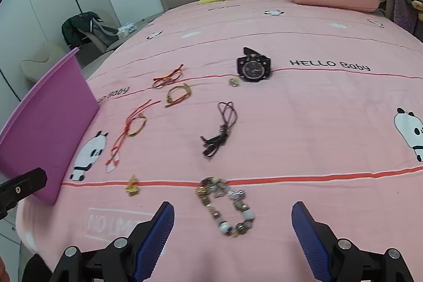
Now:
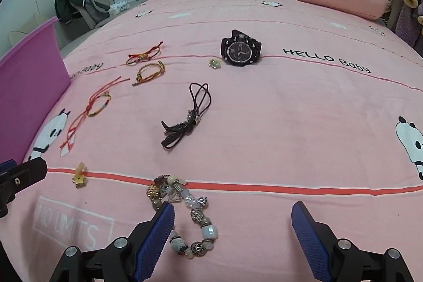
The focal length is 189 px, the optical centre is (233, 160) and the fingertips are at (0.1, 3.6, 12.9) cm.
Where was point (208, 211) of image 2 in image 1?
[246, 200]
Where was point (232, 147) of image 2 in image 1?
[259, 151]
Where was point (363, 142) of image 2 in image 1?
[364, 136]
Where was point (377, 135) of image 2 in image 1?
[378, 128]
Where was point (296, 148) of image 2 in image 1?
[309, 147]
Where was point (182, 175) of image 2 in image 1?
[223, 175]
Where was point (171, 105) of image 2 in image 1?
[204, 122]
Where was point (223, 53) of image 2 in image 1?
[239, 72]
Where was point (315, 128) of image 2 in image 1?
[323, 129]
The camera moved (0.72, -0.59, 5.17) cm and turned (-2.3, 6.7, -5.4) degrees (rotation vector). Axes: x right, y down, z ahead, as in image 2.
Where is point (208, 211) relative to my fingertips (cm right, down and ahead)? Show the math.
In image 1: (246, 200)
Lens distortion: small
With the camera's turn undone = (246, 200) rotated by (2.3, -6.7, 5.4) degrees = (220, 192)
Parallax in y = 192 − 211 = -19 px
Pixels from centre = 192 − 160 = 32 px
Depth = (focal length × move down − pixels from centre × move ahead) ÷ parallax = (189 × (-0.59) − 32 × 5.17) ÷ (-19) = (-111.51 − 165.44) ÷ (-19) = -276.95 ÷ (-19) = 14.6 cm
Right of the camera ≈ -2.0 cm
Down from the camera ≈ 4.1 cm
From the fingertips = (right, down, depth) − fingertips = (-2.0, 4.1, 14.6) − (0.1, 3.6, 12.9) = (-2.1, 0.5, 1.7) cm
If I closed now, would that point be between the fingertips? no
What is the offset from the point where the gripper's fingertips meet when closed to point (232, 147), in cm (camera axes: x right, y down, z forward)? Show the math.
In image 1: (259, 151)
Lens distortion: small
With the camera's turn undone = (259, 151) rotated by (2.3, -6.7, 5.4) degrees = (238, 145)
Parallax in x = 238 − 232 = 6 px, too small to triangulate
Depth by eye ≈ 17.6 cm
Right of the camera = (x − centre x) × depth ÷ focal length = (232 − 233) × 17.6 ÷ 189 = -0.1 cm
Down from the camera = (y − centre y) × depth ÷ focal length = (147 − 160) × 17.6 ÷ 189 = -1.2 cm
From the fingertips = (right, down, depth) − fingertips = (-0.1, -1.2, 17.6) − (0.1, 3.6, 12.9) = (-0.2, -4.8, 4.7) cm
If I closed now, would that point be between the fingertips? no
